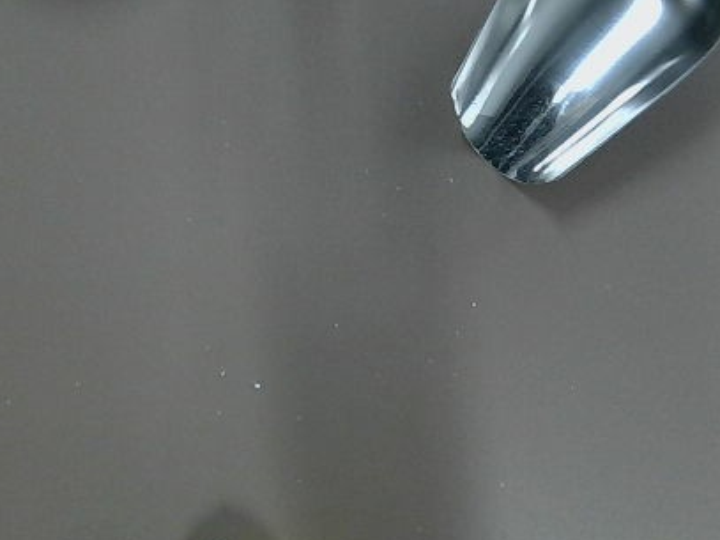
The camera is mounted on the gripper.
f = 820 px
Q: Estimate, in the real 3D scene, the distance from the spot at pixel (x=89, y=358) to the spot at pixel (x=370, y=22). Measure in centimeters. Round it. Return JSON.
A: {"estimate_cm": 23}
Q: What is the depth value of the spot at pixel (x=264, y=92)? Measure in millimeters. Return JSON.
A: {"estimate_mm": 439}
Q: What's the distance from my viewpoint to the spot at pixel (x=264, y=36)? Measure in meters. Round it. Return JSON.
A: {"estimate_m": 0.44}
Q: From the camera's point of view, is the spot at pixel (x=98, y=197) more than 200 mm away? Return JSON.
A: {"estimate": true}
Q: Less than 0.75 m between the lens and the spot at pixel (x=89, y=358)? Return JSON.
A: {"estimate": true}
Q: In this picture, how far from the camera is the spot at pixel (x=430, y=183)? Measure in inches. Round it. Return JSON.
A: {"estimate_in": 16}
